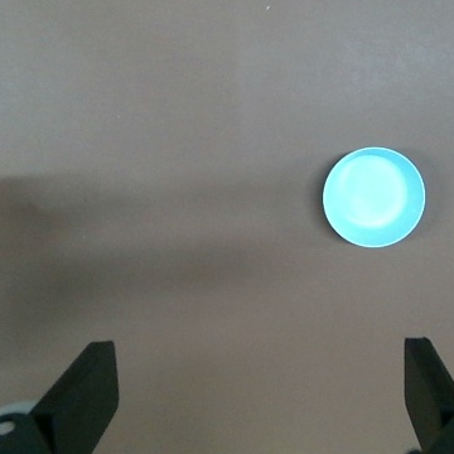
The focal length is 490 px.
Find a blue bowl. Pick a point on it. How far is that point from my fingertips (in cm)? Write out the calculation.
Where the fingertips would meet: pixel (261, 347), depth: about 16.4 cm
Blue bowl: pixel (375, 199), depth: about 61.2 cm
Forward = object depth - fingertip depth = 61.2 - 16.4 = 44.8 cm
Right of the fingertips: about 11.3 cm
Down from the fingertips: about -2.2 cm
Distance = sqrt(forward^2 + right^2 + down^2) = sqrt(44.8^2 + 11.3^2 + (-2.2)^2) = 46.3 cm
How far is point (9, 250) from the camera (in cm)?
63.8
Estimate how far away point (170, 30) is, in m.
0.599
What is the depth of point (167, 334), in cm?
64.5
